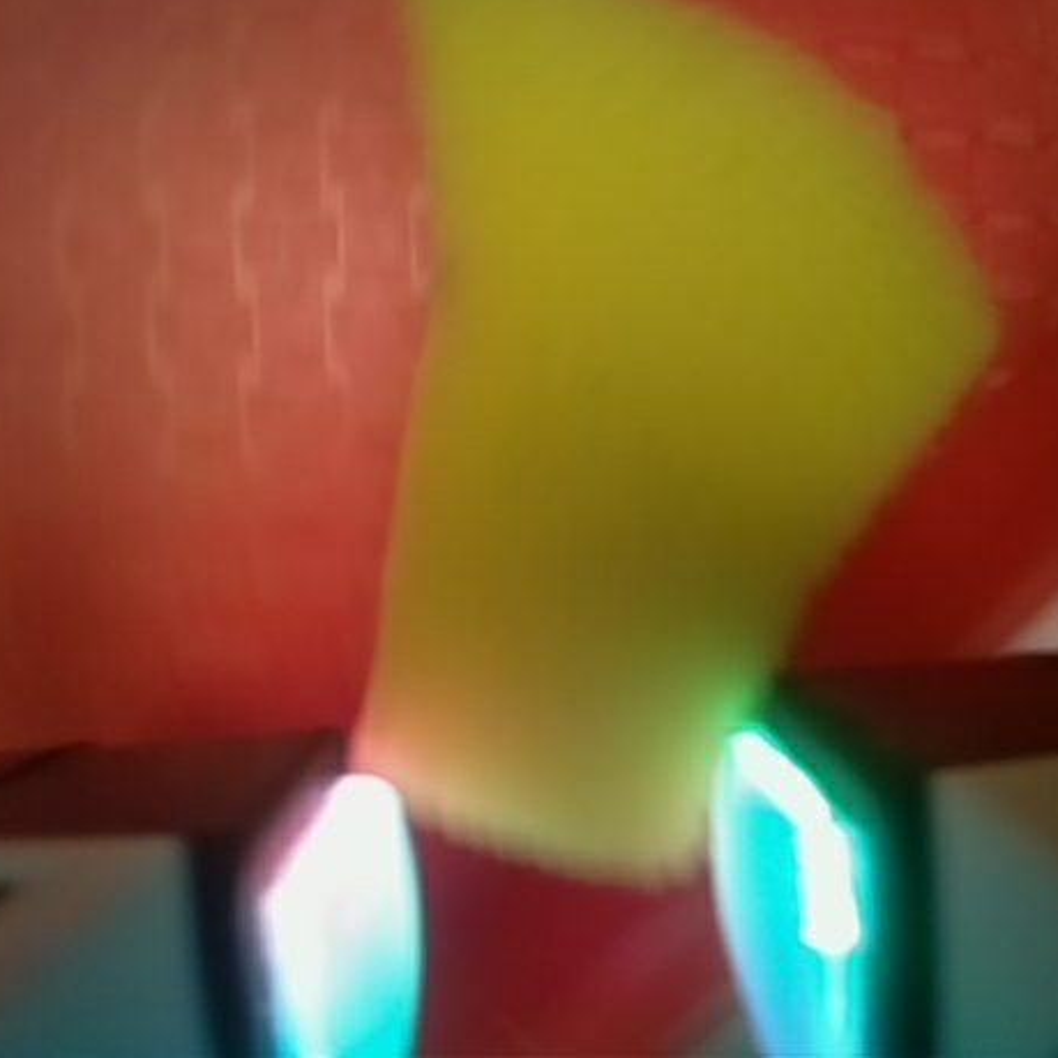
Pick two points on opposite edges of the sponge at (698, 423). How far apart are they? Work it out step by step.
Physical span ≈ 5.3 cm
Endpoints: (416, 406), (927, 438)
Apparent span = √((927 - 416)² + (438 - 406)²) = 512 px
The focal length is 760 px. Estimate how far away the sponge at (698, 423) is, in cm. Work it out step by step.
Distance from the camera = focal length × physical span / apparent span = 760 × 5.3 / 512 = 7.9 cm
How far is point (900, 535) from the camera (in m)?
0.078
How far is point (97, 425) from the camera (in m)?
0.074
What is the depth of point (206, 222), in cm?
7.3
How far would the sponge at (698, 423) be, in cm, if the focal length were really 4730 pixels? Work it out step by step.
Distance from the camera = focal length × physical span / apparent span = 4730 × 5.3 / 512 = 49.0 cm
